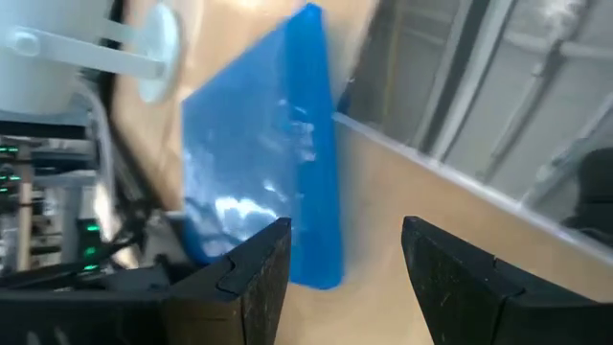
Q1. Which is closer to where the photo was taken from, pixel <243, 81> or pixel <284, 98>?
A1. Pixel <284, 98> is nearer.

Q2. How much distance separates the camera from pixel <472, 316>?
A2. Around 0.065 meters.

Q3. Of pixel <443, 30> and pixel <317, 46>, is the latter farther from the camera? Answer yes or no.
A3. Yes

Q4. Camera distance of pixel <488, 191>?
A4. The depth is 0.114 meters.

